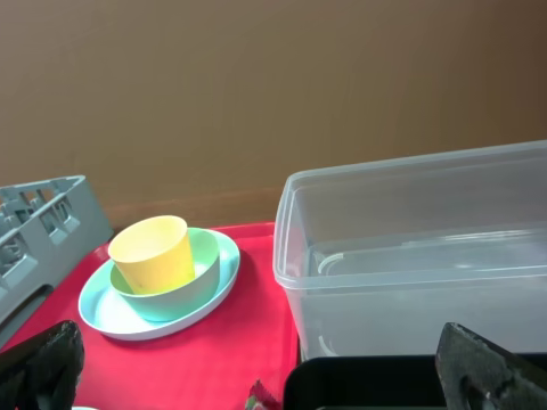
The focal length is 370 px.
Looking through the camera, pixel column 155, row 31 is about 54.4 centimetres away.
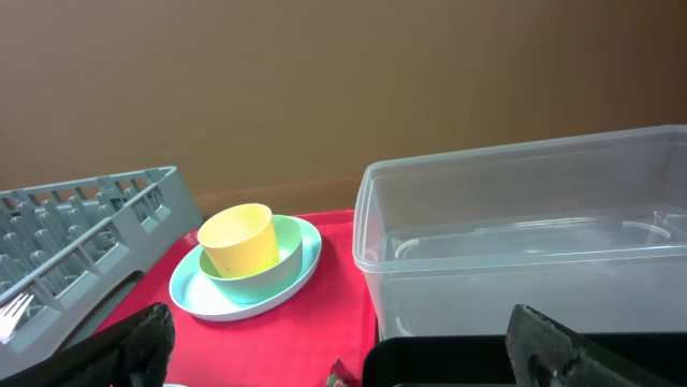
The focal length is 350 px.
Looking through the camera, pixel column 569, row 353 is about 7.0 centimetres away.
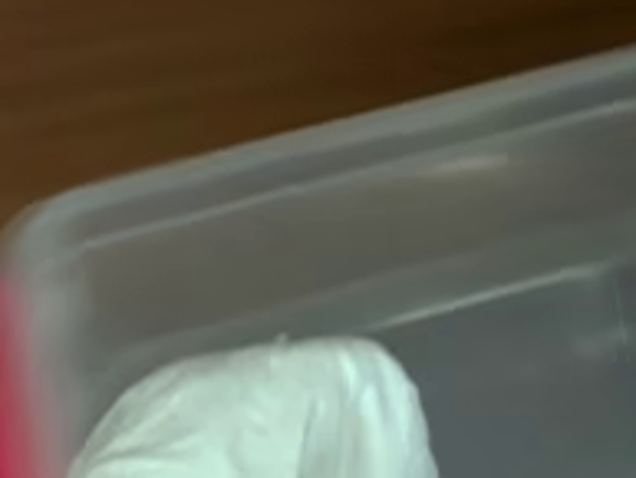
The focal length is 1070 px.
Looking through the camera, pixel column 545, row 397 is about 33.3 centimetres away.
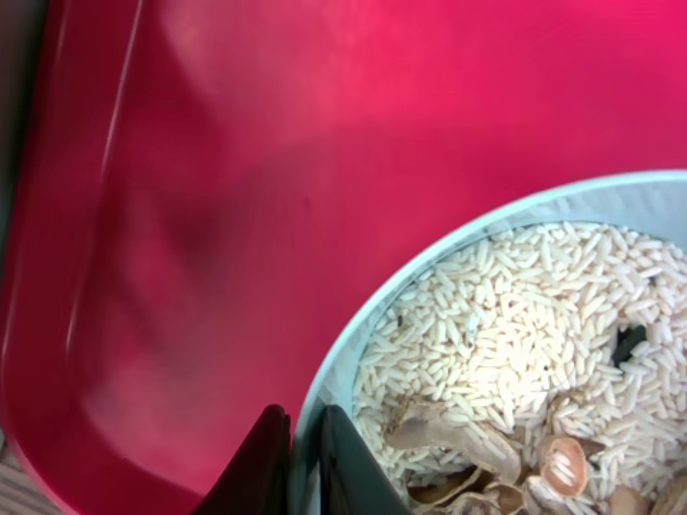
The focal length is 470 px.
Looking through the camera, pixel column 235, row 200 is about 12.8 centimetres away.
